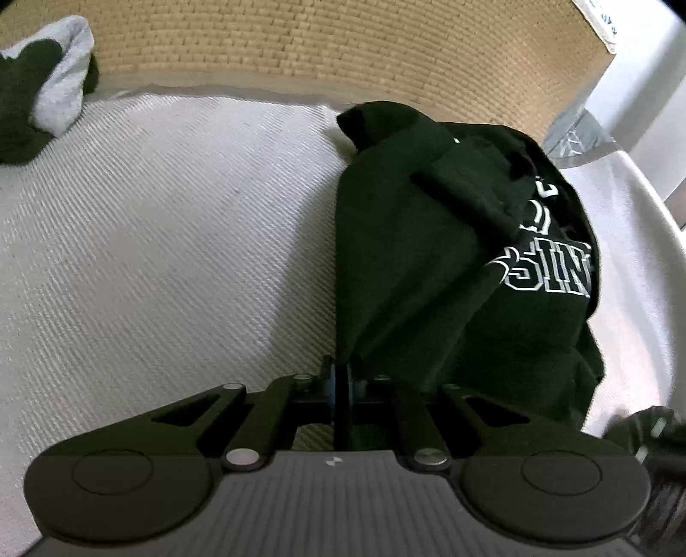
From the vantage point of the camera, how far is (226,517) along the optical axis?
0.135 ft

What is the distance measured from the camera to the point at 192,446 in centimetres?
5.4

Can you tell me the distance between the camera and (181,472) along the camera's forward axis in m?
0.047

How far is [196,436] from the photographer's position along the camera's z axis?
2.27 inches

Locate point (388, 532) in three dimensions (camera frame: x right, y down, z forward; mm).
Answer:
(7, 41, 41)

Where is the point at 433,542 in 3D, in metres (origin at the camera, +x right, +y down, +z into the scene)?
(0.014, 0.041, 0.038)

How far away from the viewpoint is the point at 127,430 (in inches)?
2.18

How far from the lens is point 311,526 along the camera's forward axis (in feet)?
0.137

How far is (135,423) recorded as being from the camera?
0.192 feet

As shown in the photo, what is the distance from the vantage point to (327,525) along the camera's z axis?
0.042 m

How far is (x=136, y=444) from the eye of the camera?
0.051 meters

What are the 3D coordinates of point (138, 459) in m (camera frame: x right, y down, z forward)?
(-0.042, 0.035, 0.047)
